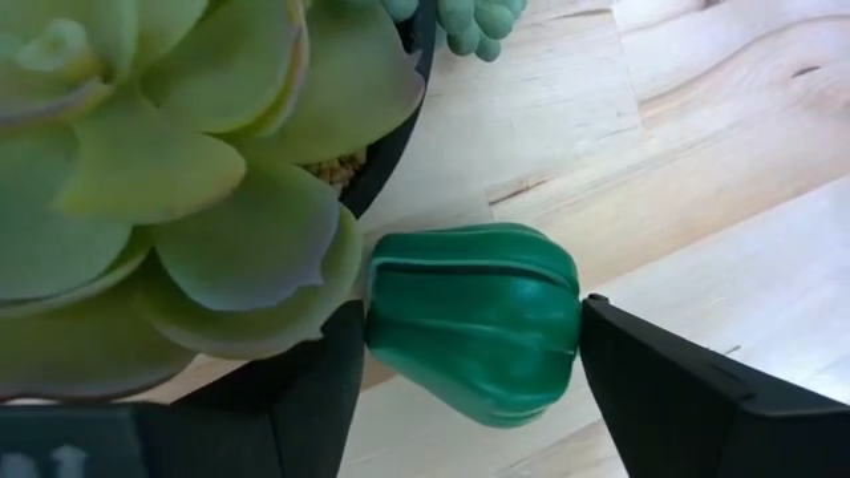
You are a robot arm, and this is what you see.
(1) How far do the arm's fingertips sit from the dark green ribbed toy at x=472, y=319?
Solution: 1.3 centimetres.
